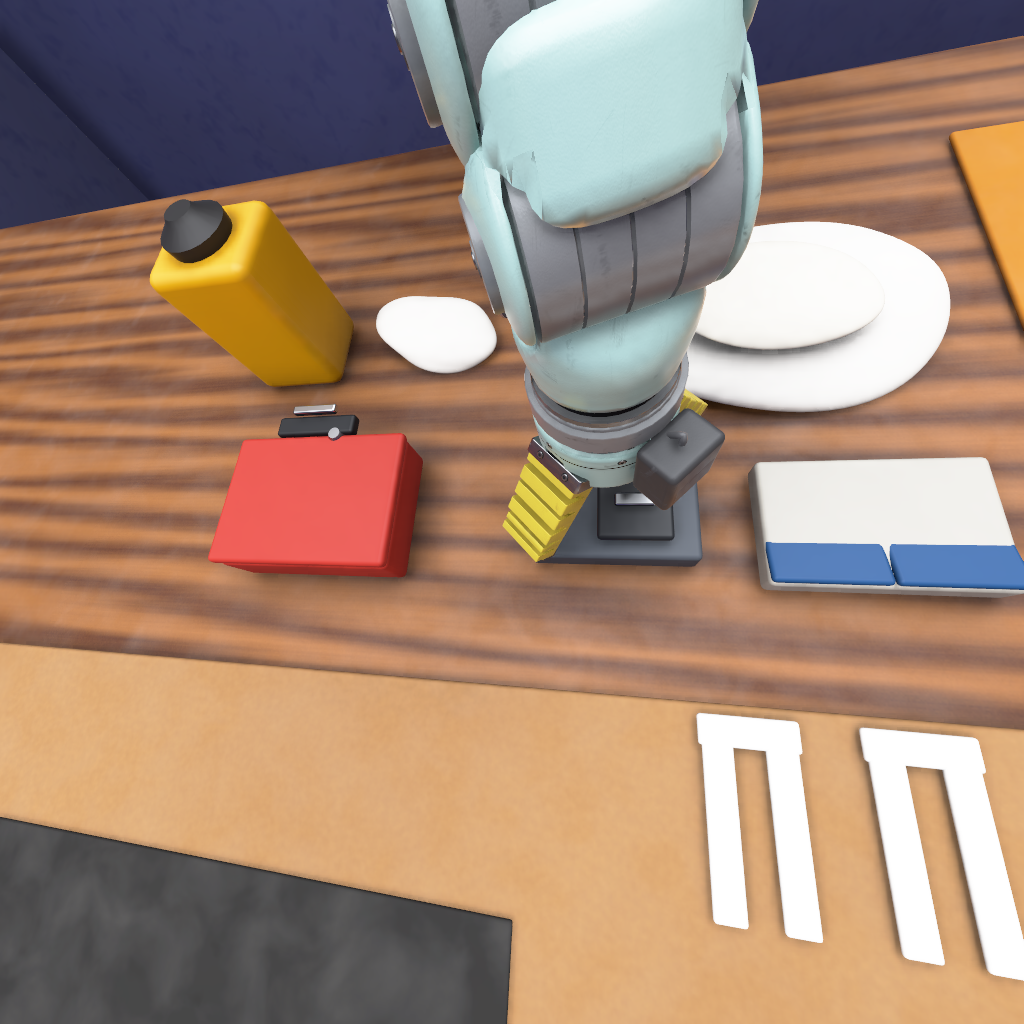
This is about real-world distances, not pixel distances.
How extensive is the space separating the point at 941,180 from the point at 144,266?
2.957 feet

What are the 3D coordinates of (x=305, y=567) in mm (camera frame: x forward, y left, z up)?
(340, 162, -44)

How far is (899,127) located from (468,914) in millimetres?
743

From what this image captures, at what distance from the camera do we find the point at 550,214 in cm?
9.7

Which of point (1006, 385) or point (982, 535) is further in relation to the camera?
point (1006, 385)

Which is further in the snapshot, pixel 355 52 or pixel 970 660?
pixel 355 52

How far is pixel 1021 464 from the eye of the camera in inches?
11.66

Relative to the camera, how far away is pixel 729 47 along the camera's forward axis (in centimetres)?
8.5

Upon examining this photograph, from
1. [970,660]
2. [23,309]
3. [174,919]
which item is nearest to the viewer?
[970,660]

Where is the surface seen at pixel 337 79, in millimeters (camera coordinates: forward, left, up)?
(1349, 544, 1349)

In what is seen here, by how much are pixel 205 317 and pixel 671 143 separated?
407 mm

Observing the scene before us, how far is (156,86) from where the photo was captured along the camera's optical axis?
1399 millimetres

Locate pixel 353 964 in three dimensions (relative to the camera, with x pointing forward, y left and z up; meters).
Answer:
(0.267, 0.098, -0.280)

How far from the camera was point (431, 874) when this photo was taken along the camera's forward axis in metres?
0.277

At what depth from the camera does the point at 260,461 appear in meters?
0.366

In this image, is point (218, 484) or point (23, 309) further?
point (23, 309)

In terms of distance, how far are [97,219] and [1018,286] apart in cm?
109.4

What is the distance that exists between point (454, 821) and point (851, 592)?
0.993 ft

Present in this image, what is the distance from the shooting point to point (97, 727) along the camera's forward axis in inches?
14.15

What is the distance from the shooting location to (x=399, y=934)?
0.268 meters

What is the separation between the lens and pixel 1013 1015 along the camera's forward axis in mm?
210

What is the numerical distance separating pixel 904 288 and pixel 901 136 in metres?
0.222

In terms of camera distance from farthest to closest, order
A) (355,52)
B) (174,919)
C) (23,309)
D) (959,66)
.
(355,52) → (23,309) → (959,66) → (174,919)
